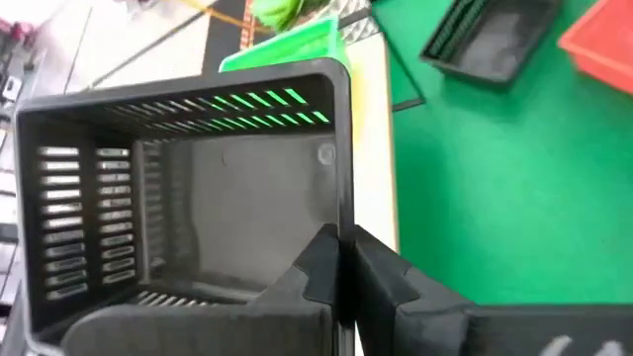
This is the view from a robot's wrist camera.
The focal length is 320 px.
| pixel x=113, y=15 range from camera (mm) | 3606 |
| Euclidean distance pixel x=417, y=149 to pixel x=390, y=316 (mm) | 381 |
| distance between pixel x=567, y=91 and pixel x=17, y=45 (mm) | 4750 |
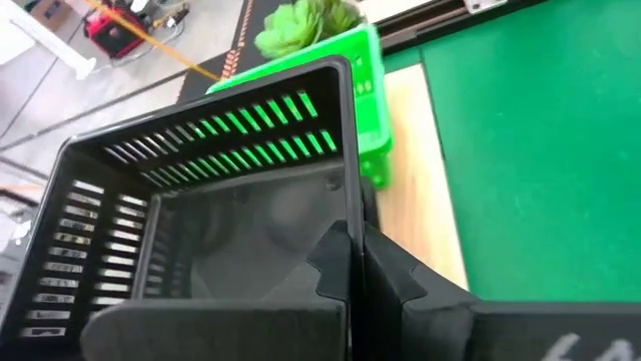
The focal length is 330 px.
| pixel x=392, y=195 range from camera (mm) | 225 |
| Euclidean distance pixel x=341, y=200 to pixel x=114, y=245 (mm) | 133 |
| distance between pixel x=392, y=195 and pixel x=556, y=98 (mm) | 276 |
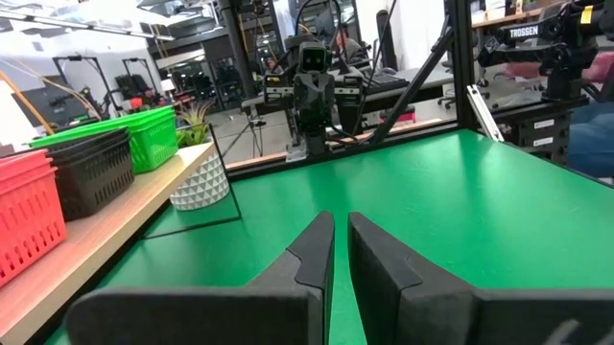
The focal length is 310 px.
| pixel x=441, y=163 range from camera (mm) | 586 |
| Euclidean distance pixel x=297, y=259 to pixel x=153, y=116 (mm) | 409 |
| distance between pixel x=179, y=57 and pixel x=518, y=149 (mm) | 4764 |
